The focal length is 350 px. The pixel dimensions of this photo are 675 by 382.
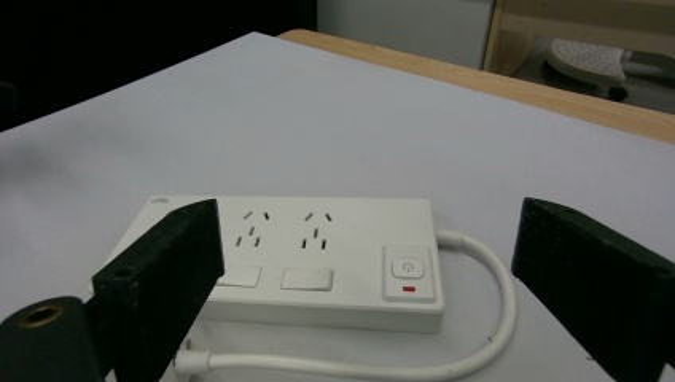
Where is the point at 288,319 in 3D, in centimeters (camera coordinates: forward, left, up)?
(20.0, 2.8, -7.4)

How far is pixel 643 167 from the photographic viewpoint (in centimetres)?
28.0

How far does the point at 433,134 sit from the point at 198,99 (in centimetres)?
28.8

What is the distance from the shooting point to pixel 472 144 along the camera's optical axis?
1.049 ft

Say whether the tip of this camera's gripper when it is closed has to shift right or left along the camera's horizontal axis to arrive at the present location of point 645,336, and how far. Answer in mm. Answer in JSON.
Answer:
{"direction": "right", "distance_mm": 48}

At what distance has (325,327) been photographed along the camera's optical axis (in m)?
0.201

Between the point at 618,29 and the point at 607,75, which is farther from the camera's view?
the point at 607,75

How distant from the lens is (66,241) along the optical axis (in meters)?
0.269

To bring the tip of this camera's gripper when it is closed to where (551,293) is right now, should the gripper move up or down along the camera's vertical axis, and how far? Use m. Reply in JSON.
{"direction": "down", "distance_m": 0.019}

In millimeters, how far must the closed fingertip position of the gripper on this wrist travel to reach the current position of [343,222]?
119

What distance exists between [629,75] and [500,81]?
5.172 feet

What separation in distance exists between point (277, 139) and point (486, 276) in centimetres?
22.9

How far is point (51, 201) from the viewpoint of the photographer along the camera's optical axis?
0.307 metres

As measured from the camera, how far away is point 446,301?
210mm

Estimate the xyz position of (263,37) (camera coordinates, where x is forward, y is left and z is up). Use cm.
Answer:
(57.8, 12.3, 25.7)

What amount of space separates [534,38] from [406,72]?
164.2 centimetres

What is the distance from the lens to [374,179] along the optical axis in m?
0.295

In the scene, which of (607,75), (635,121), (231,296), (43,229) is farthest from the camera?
(607,75)

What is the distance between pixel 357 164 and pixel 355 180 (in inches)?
0.85

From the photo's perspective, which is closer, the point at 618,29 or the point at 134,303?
the point at 134,303

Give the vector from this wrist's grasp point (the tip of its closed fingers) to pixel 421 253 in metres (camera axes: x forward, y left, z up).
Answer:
(0.092, -0.041, -0.031)

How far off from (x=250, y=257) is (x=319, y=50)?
39.3 cm

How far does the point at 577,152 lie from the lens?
30.1cm

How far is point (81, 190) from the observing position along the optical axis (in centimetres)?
31.5

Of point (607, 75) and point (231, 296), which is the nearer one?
point (231, 296)

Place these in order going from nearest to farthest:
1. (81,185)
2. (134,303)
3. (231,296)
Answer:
(134,303)
(231,296)
(81,185)

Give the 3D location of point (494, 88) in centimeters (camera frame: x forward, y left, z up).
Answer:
(42.2, -19.3, 12.5)
